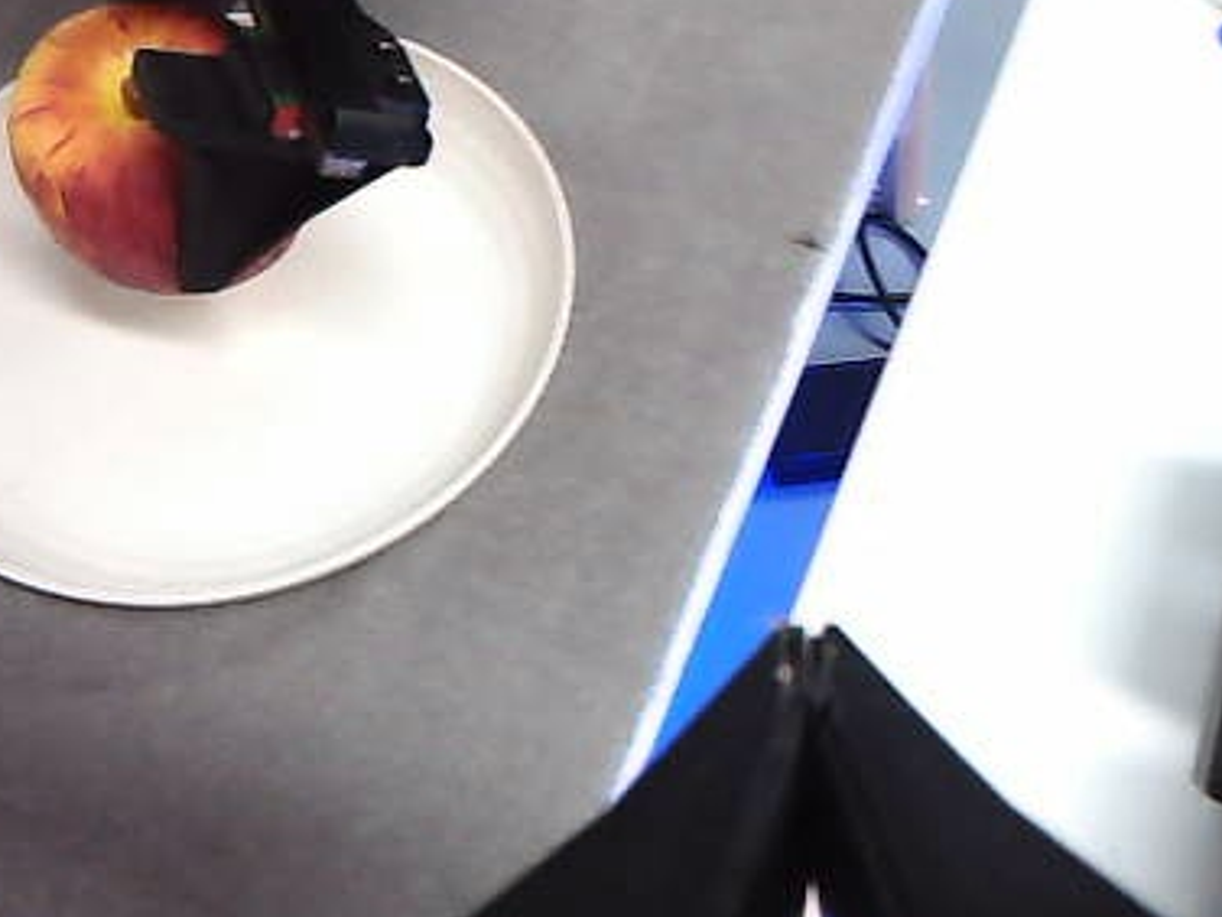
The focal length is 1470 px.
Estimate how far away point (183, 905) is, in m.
0.37
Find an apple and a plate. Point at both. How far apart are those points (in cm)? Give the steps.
Apple: pixel (102, 177), depth ≈ 37.7 cm
Plate: pixel (102, 440), depth ≈ 42.0 cm
Offset across the image ≈ 7.2 cm
Depth offset = 42.0 - 37.7 = 4.3 cm
Distance = √(offset across the image² + depth offset²) = √(7.2² + 4.3²) = 8.4 cm
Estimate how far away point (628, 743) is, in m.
0.40
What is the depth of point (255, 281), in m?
0.45
